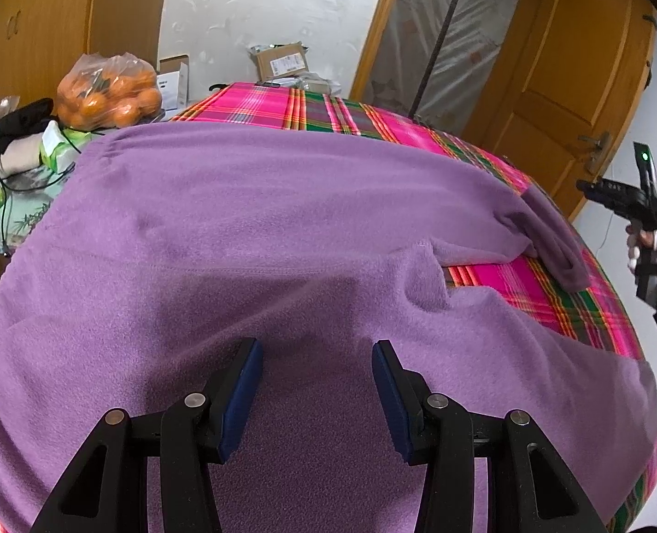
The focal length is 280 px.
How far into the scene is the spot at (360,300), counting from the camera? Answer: about 13.1 cm
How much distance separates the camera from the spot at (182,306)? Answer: about 12.1 cm
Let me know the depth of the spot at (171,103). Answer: about 95.1 cm
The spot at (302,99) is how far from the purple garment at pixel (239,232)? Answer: about 39.9 cm
